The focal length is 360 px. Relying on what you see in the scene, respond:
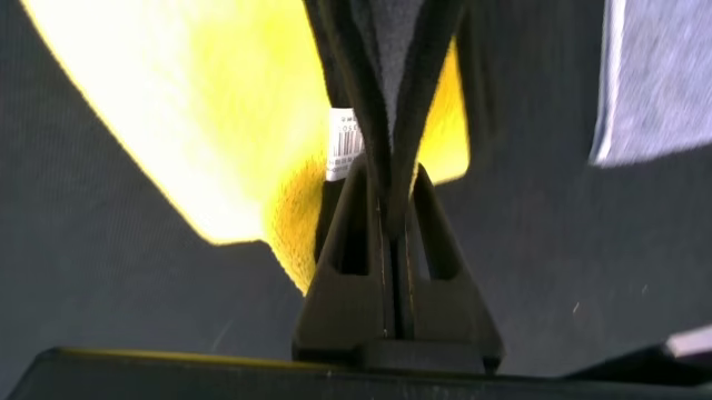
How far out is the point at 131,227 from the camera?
0.197 meters

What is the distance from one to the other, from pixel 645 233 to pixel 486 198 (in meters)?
0.120

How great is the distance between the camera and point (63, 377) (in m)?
0.054

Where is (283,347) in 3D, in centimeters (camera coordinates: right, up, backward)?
(-4.6, -10.4, -25.1)

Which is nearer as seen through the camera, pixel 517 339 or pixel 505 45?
pixel 505 45

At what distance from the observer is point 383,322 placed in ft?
0.259

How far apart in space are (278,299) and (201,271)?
0.165ft

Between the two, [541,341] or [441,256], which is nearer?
[441,256]

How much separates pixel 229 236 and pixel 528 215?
177 millimetres

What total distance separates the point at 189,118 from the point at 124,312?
0.457ft

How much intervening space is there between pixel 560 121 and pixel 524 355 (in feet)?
0.623

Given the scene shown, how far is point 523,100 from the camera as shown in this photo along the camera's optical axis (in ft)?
0.611

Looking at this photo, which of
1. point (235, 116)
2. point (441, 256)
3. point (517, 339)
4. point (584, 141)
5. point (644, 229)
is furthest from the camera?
point (517, 339)

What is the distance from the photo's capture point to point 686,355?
0.987ft

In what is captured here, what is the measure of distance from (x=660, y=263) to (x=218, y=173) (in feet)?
0.976

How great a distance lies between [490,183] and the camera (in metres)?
0.207

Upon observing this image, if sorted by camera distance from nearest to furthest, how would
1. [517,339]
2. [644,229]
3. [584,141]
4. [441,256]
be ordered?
[441,256], [584,141], [644,229], [517,339]

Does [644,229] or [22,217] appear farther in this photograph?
[644,229]

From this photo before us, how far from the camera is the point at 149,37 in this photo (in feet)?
0.497

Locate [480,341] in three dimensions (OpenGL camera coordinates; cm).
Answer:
(2.8, -3.1, -7.7)

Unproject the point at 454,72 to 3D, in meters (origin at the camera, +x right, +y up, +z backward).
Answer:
(0.050, 0.060, -0.169)

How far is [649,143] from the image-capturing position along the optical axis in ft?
0.645

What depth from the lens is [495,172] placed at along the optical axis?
20.4 cm
